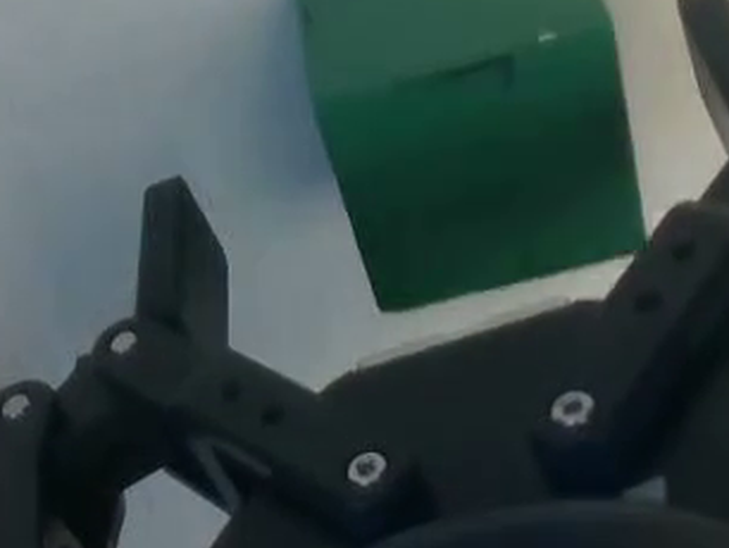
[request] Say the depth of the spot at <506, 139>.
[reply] 24.5 cm
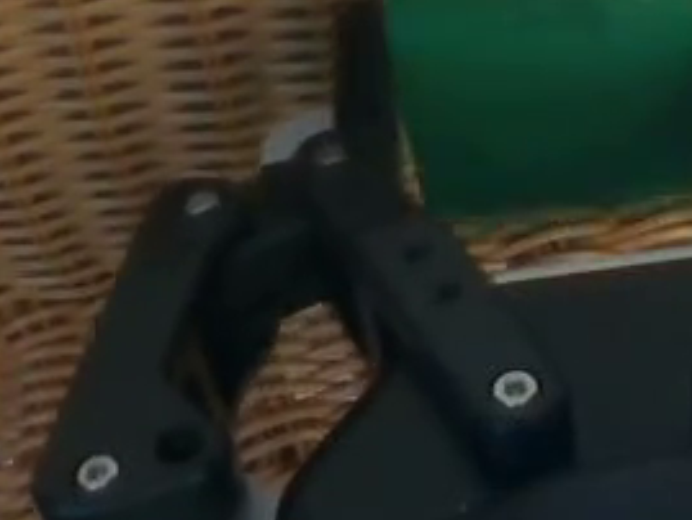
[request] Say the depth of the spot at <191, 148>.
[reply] 33.9 cm
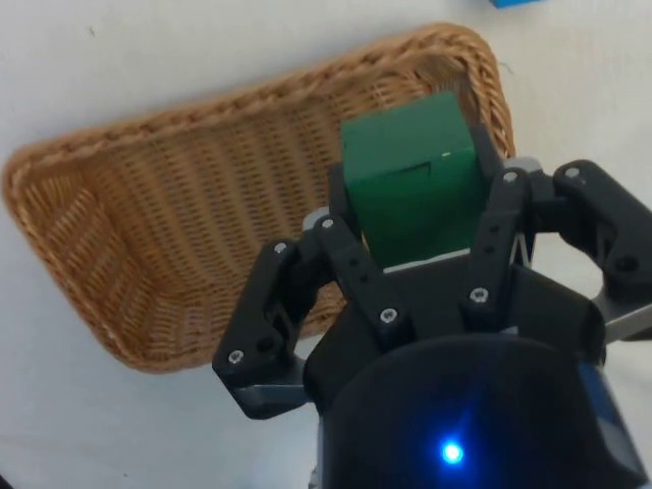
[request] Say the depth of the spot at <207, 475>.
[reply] 64.6 cm
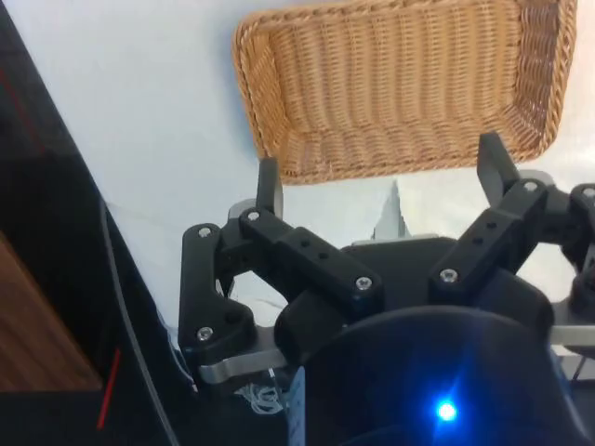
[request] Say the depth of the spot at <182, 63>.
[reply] 58.2 cm
